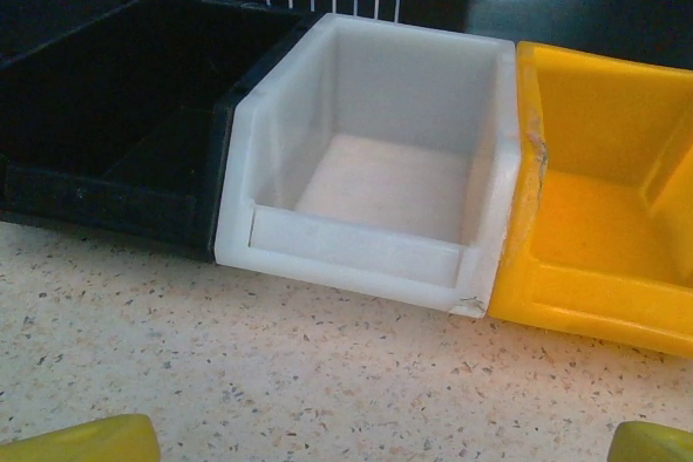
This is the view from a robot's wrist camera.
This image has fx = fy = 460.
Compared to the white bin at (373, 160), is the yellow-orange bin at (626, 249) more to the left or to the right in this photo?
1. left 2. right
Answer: 2.
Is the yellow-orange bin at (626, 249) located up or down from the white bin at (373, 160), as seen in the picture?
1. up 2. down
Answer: 2.
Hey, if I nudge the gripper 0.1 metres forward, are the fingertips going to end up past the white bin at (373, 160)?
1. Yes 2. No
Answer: 2.
